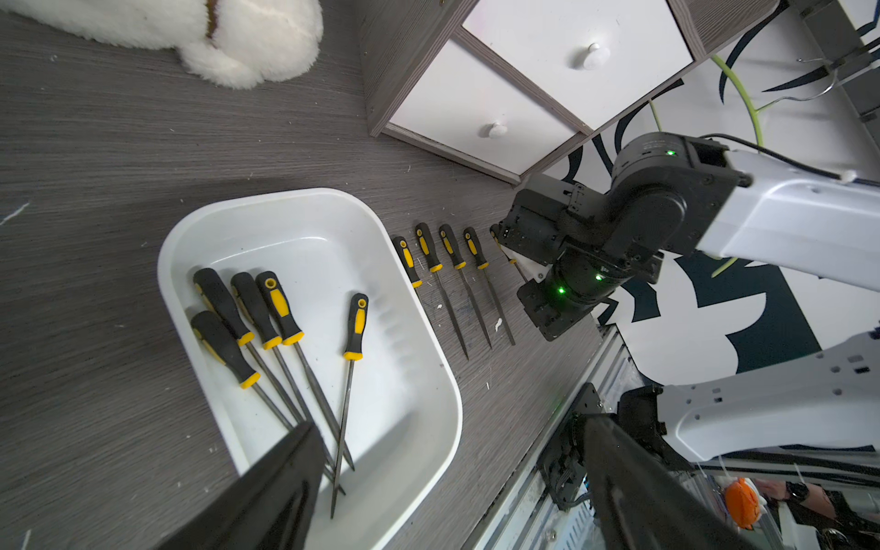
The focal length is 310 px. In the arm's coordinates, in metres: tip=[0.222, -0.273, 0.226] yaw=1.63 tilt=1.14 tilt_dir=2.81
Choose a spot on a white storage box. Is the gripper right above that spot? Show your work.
White storage box: at (313, 235)
Spot straight below the gripper: (274, 448)
Error right in the image ≈ -0.014 m, ignoring height (the point only appears right of the landing spot because of the viewpoint)
Error up in the image ≈ 0.171 m
Image right, in the arm's axes = (cos(yaw), sin(yaw)) = (cos(1.63), sin(1.63)) = (-0.059, 0.998)
Image up, in the arm's axes = (-sin(yaw), cos(yaw)) = (-0.998, -0.059)
Move = error right × image right + error up × image up = -0.014 × (-0.059, 0.998) + 0.171 × (-0.998, -0.059) = (-0.170, -0.024) m
Goal = tip + move = (0.222, -0.273) + (-0.170, -0.024) = (0.052, -0.297) m
Length of the move = √((-0.170)² + (-0.024)²) = 0.172 m
Lined up (within 0.02 m)? 0.172 ≥ 0.02, so no
